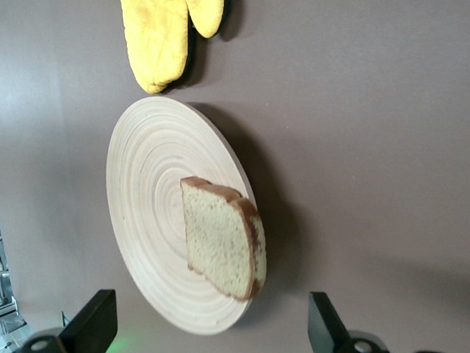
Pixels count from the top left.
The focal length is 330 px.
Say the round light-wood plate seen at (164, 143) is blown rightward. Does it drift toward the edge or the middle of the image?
The middle

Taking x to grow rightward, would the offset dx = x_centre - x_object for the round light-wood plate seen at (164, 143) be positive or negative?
Positive

